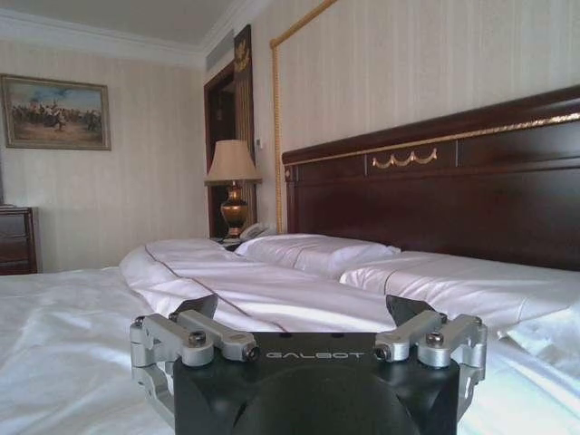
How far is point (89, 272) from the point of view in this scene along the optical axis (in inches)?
58.94

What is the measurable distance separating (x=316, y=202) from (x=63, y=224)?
2.44 meters

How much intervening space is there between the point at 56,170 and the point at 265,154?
76.13 inches

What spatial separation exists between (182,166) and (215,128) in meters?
0.52

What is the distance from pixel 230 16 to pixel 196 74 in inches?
33.80

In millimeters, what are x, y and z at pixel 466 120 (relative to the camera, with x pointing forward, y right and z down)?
(1231, 631, -348)

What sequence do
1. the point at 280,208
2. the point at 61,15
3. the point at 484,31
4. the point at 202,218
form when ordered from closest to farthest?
the point at 484,31, the point at 280,208, the point at 61,15, the point at 202,218

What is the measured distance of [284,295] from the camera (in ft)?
2.45

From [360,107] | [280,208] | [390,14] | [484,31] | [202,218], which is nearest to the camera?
[484,31]

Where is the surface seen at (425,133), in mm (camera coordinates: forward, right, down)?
(1373, 543, -338)

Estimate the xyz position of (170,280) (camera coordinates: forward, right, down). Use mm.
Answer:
(990, -321, 168)

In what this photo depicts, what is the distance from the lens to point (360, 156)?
1.71 metres

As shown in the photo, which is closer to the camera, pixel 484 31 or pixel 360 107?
pixel 484 31

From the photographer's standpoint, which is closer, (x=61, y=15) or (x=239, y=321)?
(x=239, y=321)

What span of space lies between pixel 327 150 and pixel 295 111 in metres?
0.50

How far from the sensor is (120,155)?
336.5 centimetres

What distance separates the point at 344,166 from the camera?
181.1 cm

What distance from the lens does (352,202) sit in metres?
1.78

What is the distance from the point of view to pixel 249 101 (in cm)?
278.8

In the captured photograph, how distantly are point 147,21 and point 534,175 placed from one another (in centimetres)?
324.7

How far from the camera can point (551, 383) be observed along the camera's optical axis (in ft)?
1.56

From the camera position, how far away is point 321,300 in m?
0.71
